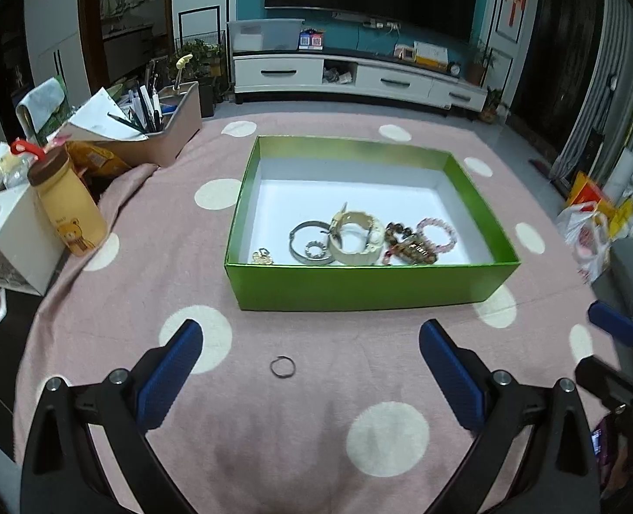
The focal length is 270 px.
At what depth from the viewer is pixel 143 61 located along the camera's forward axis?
2189 millimetres

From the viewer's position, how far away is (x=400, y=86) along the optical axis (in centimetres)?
159.4

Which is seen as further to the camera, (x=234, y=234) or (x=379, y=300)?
(x=379, y=300)

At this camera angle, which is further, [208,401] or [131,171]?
[131,171]

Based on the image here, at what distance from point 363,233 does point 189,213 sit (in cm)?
22.3

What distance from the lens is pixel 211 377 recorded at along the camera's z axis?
0.201 metres

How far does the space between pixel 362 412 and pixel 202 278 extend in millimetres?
201

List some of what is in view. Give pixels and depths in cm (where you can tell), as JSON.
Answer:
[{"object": "TV cabinet", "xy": [353, 78], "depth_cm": 156.5}, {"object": "white box", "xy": [18, 238]}, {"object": "green box", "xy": [353, 290], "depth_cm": 22.0}, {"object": "yellow bear bottle", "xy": [68, 204]}, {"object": "cream watch", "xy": [355, 238], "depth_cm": 30.9}, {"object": "small gold brooch", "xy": [261, 257]}]

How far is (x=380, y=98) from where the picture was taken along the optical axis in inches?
66.94

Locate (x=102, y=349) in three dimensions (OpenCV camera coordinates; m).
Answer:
(-0.213, 0.097, 0.193)

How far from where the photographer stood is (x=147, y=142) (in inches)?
13.11

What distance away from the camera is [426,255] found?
28.6 centimetres

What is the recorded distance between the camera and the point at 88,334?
0.198m

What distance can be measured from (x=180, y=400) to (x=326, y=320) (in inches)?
6.05

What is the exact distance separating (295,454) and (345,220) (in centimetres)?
24.1

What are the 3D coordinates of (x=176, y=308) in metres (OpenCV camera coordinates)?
(-0.138, 0.052, 0.236)

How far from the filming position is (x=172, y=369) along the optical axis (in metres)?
0.079

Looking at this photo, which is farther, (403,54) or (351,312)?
(403,54)
